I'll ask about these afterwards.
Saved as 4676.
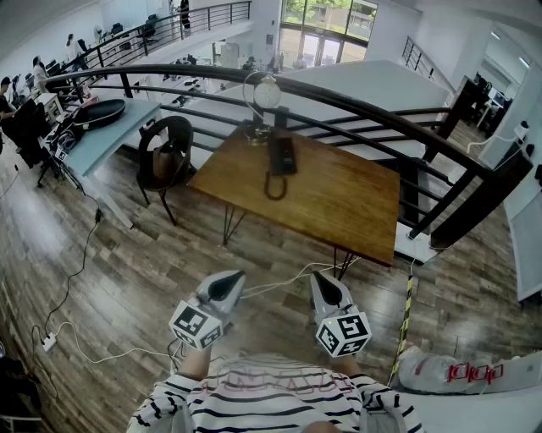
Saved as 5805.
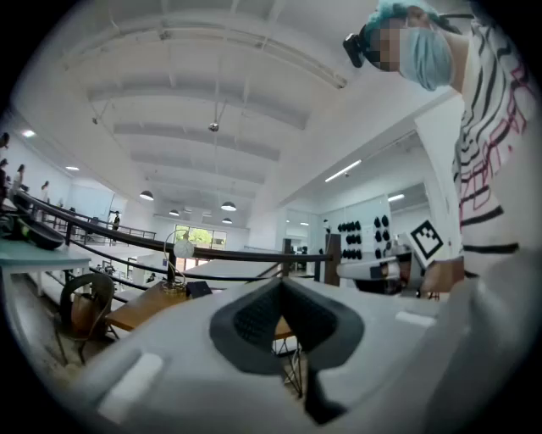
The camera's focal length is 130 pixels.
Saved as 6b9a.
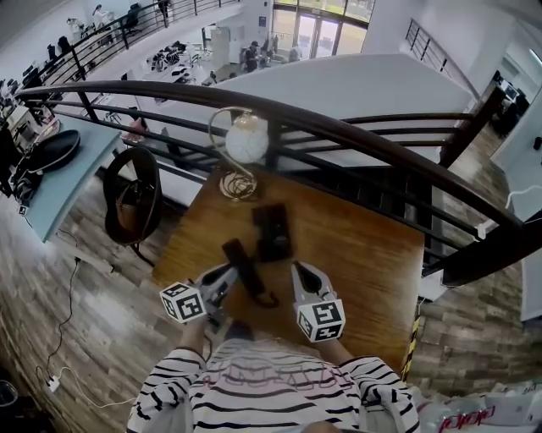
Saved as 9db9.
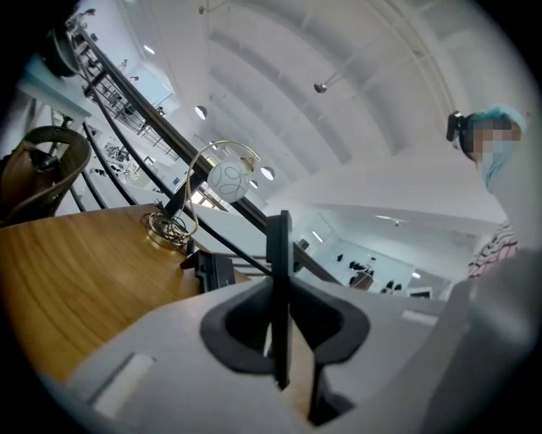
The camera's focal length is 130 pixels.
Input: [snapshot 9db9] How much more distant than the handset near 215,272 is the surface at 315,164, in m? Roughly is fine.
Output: 4.0 m
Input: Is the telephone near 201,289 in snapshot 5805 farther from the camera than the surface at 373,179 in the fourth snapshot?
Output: no
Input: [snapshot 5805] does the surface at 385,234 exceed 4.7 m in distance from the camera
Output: no
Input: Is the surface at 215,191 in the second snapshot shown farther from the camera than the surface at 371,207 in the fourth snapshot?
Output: yes
